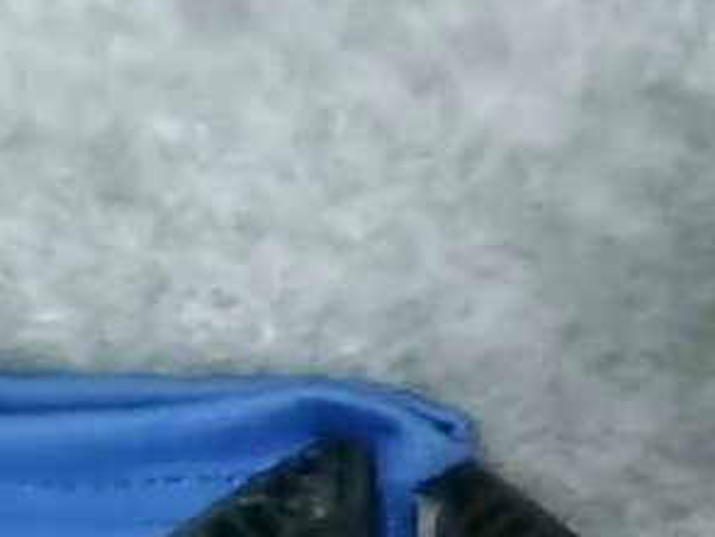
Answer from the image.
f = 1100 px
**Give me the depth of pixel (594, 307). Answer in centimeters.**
about 10.4 centimeters

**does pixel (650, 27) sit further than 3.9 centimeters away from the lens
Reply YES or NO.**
YES

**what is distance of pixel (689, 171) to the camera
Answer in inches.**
about 3.8 inches

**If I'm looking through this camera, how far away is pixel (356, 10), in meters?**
about 0.092 meters

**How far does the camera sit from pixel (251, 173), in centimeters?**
about 10.1 centimeters

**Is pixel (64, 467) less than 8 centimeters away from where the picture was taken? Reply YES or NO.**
NO

